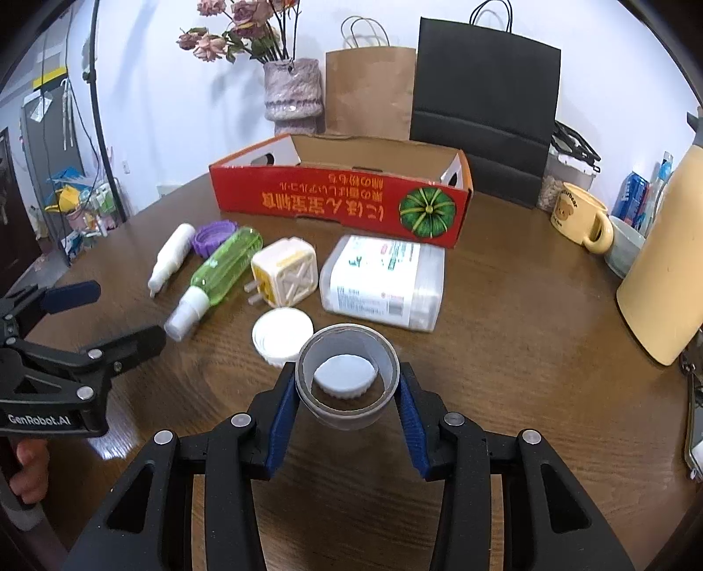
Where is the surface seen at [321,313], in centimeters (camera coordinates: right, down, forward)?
(-2.0, 1.2, 20.6)

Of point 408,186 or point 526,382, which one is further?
point 408,186

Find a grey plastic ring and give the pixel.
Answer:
(347,422)

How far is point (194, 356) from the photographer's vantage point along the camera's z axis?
17.3cm

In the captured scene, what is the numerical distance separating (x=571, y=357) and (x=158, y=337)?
0.300 meters

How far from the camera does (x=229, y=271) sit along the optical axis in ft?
0.690

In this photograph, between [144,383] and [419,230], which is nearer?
[144,383]

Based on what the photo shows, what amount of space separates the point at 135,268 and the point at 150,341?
0.220 metres

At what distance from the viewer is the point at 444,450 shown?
0.064 m

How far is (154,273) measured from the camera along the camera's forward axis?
0.212 m

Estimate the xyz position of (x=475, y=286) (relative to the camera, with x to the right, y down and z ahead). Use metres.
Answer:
(0.119, -0.010, 0.231)

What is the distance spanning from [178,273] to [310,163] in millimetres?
354

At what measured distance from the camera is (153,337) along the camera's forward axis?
115 millimetres

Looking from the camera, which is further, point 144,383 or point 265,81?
point 265,81

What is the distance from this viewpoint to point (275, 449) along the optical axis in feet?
0.221

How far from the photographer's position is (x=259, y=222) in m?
0.315

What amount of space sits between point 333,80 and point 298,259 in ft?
1.670

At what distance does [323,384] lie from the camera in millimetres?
149

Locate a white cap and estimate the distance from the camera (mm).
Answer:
[345,376], 151 mm
